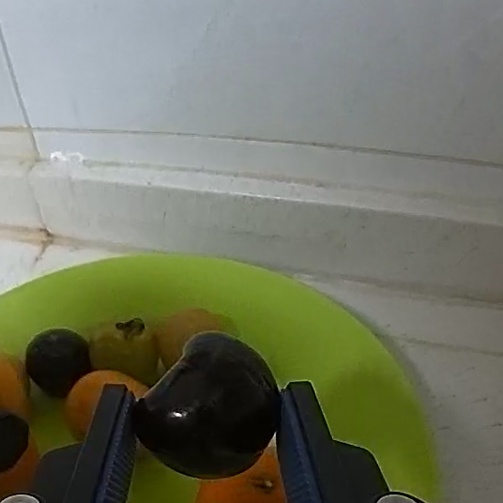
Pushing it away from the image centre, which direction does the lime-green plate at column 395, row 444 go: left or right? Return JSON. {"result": "right"}
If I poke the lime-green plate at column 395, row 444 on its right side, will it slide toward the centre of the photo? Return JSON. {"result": "yes"}
